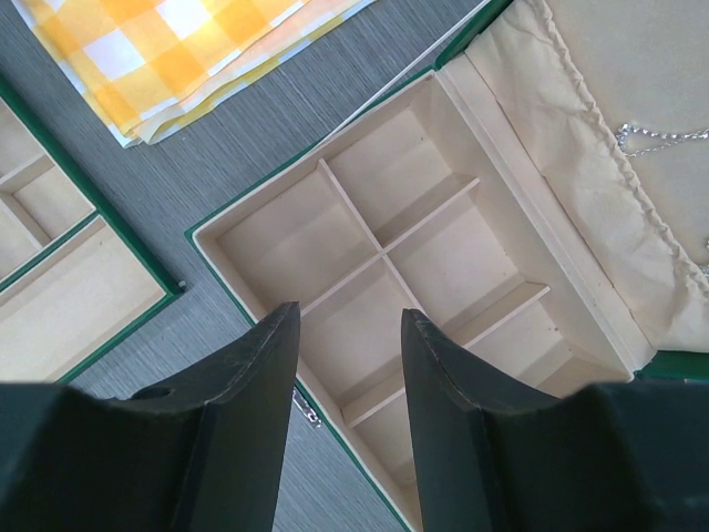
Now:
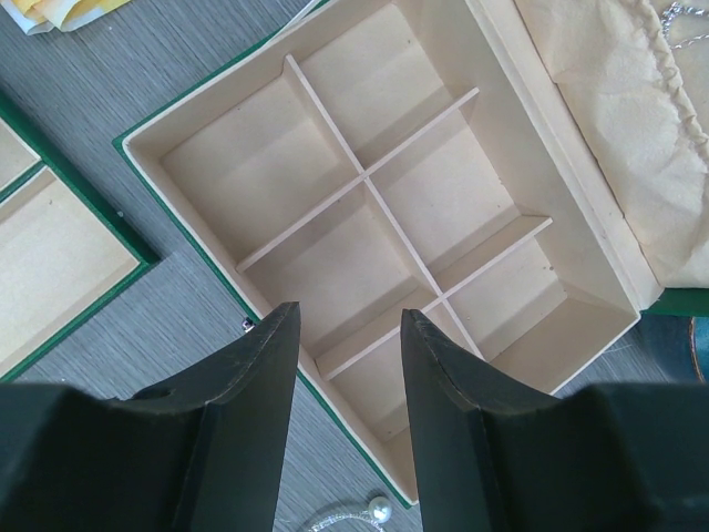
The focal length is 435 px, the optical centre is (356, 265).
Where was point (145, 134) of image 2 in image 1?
[210, 226]
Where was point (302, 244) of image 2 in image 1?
[331, 308]
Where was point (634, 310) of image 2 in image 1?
[627, 371]
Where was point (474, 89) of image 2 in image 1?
[476, 179]
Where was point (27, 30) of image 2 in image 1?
[124, 145]
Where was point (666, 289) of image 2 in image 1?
[659, 352]
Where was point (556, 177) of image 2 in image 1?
[548, 253]
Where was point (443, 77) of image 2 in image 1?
[451, 166]
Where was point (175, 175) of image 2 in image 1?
[228, 252]
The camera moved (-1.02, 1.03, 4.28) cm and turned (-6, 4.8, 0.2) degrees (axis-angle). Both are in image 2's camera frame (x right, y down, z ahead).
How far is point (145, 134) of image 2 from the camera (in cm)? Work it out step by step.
Match in image 1: (210, 226)
Lens distortion: small
Corrected for the turn = (210, 226) rotated by (6, -4.8, -0.2) degrees = (165, 178)
Shift in y = 178 - 134 = 44 px
Pixels from centre = 178 - 265 = -87 px
Depth = (focal length * move down - pixels from centre * move ahead) / shift = (435 * 1.03 - (-87) * 4.28) / 44 = (448.05 - (-372.36)) / 44 = 820.41 / 44 = 18.6 cm
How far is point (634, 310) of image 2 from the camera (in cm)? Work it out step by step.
Match in image 1: (627, 371)
Lens distortion: small
Corrected for the turn = (627, 371) rotated by (6, -4.8, -0.2) degrees = (575, 319)
Shift in x = 575 - 634 = -59 px
Pixels from centre = 575 - 356 = 219 px
Depth = (focal length * move right - pixels from centre * move ahead) / shift = (435 * (-1.02) - 219 * 4.28) / (-59) = (-443.7 - 937.32) / (-59) = -1381.02 / (-59) = 23.4 cm
